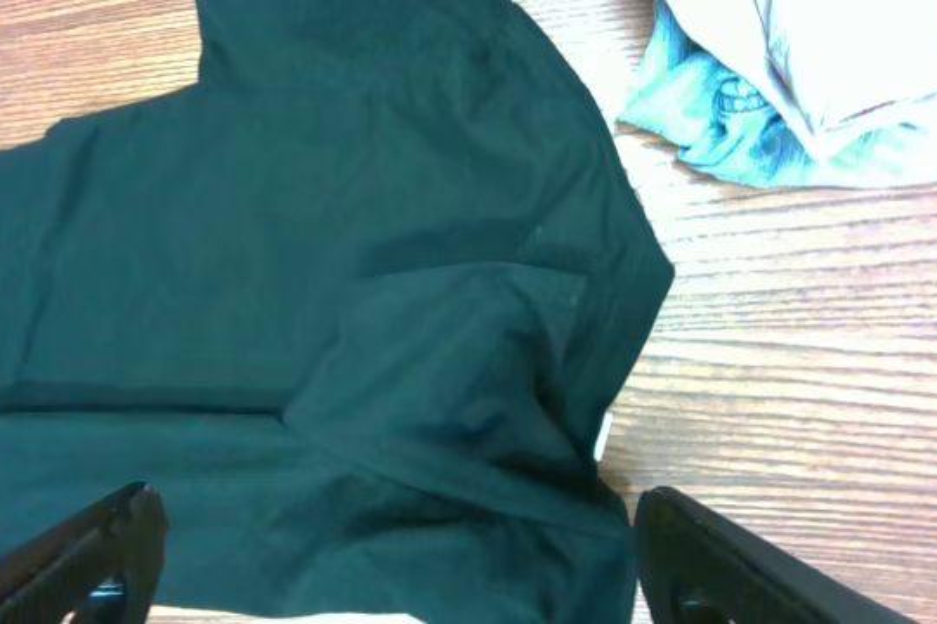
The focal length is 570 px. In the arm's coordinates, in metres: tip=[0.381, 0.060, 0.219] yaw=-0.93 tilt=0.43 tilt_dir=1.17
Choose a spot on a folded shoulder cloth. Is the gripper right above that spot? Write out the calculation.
Folded shoulder cloth: pixel (453, 383)
Going straight down, the gripper lands at: (488, 356)
Offset right in the image ≈ -0.019 m
Offset up in the image ≈ -0.015 m
Image right, in the arm's axes = (cos(yaw), sin(yaw)) = (cos(-0.93), sin(-0.93)) = (0.598, -0.802)
Image up, in the arm's axes = (-sin(yaw), cos(yaw)) = (0.802, 0.598)
Move = offset right · image right + offset up · image up = -0.019 · (0.598, -0.802) + (-0.015) · (0.802, 0.598) = (-0.023, 0.006) m
New position = tip + move = (0.381, 0.060) + (-0.023, 0.006) = (0.358, 0.066) m
Length of the move = √((-0.023)² + 0.006²) = 0.024 m
Lined up (within 0.02 m)? 0.024 ≥ 0.02, so no
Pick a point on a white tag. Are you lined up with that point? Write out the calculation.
White tag: pixel (604, 434)
Going straight down, the gripper lands at: (488, 356)
Offset right in the image ≈ 0.061 m
Offset up in the image ≈ -0.043 m
Image right, in the arm's axes = (cos(yaw), sin(yaw)) = (cos(-0.93), sin(-0.93)) = (0.598, -0.802)
Image up, in the arm's axes = (-sin(yaw), cos(yaw)) = (0.802, 0.598)
Move = offset right · image right + offset up · image up = 0.061 · (0.598, -0.802) + (-0.043) · (0.802, 0.598) = (0.002, -0.075) m
New position = tip + move = (0.381, 0.060) + (0.002, -0.075) = (0.383, -0.015) m
Length of the move = √(0.002² + (-0.075)²) = 0.075 m
Lined up (within 0.02 m)? 0.075 ≥ 0.02, so no
